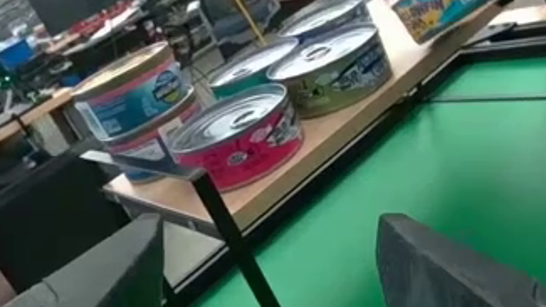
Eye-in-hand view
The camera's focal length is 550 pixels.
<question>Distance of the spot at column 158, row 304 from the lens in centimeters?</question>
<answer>9.9 centimeters</answer>
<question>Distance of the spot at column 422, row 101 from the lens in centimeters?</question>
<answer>69.8 centimeters</answer>
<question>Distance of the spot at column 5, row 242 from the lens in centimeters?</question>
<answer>233.5 centimeters</answer>
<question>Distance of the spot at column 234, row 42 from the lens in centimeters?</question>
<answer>404.4 centimeters</answer>
